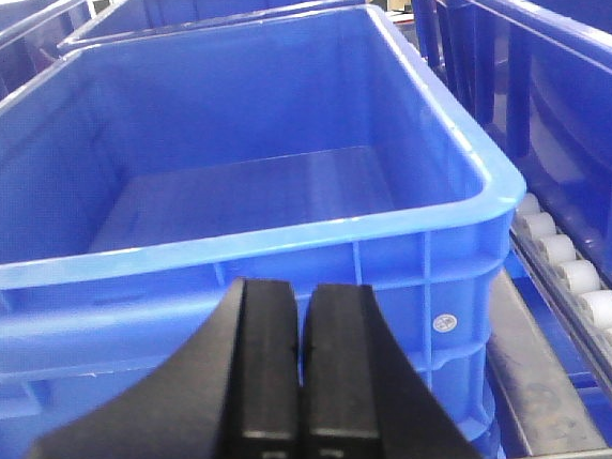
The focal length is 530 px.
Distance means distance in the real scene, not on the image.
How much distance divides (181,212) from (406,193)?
24.2 centimetres

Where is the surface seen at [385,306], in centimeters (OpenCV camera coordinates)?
(3.3, 3.2, 22.1)

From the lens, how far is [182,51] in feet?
1.817

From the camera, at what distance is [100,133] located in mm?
560

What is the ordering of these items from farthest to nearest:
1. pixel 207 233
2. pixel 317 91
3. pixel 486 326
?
pixel 317 91 → pixel 207 233 → pixel 486 326

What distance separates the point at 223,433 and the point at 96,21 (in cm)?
75.6

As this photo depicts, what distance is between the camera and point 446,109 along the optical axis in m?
0.281

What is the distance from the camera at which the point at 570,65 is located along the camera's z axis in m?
0.374

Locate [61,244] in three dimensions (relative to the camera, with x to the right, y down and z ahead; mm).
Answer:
(-215, 13, 462)

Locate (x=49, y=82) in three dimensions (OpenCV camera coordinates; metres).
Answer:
(-0.233, -0.134, 0.471)

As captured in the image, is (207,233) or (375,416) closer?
(375,416)

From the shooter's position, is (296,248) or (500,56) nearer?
(296,248)

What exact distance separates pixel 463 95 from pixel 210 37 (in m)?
0.326

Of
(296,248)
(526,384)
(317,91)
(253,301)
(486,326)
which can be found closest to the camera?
(253,301)

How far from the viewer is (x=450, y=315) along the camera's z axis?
227mm

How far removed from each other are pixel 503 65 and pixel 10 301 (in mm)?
468

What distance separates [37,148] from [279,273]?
32.6 centimetres

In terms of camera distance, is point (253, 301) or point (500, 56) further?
point (500, 56)

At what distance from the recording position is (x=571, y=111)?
1.286 feet

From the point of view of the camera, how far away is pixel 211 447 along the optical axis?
63 mm

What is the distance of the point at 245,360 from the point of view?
0.091 meters

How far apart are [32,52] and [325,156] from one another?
0.475 m

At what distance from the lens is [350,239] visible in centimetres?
19.5
